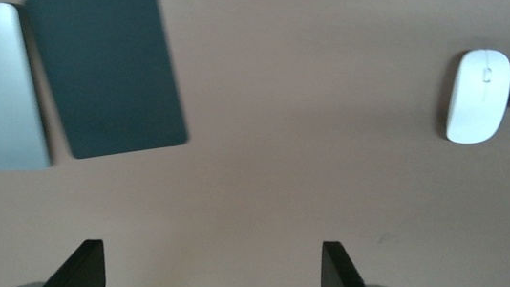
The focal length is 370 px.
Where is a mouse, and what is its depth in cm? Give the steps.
Position in the image: (478, 96)
Opposite edges: (471, 143), (488, 50)
Apparent size = sqrt((488 - 471)**2 + (143 - 50)**2) = 95 px
Physical size ~ 11.1 cm
Depth = focal length * physical size / apparent size = 370 * 11.1 / 95 = 43.2 cm
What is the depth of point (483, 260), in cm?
50.9
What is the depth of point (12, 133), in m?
0.47
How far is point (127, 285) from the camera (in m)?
0.55
